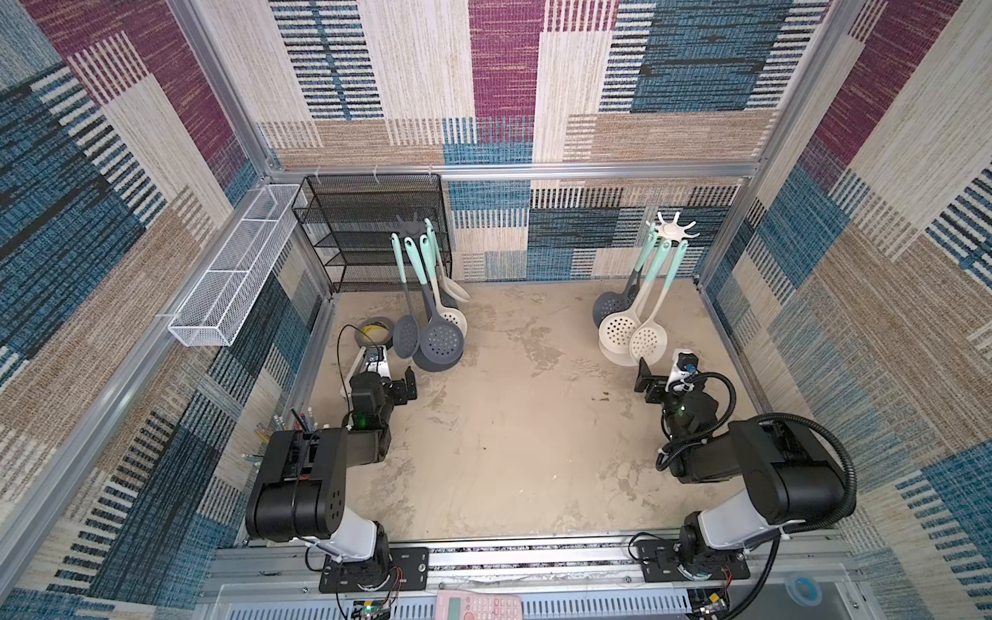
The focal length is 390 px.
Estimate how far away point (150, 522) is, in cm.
63.3
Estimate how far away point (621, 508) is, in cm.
82.4
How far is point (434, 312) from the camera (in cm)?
88.2
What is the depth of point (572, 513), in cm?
81.3
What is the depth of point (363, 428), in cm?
74.6
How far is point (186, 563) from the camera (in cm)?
70.2
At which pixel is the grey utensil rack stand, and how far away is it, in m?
(412, 229), 0.762 m
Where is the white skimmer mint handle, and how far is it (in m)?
(455, 290), 1.065 m
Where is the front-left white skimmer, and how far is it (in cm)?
(452, 319), 95.5 cm
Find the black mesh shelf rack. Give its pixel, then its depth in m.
(351, 218), 1.082 m
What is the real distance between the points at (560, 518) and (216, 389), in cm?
74.1
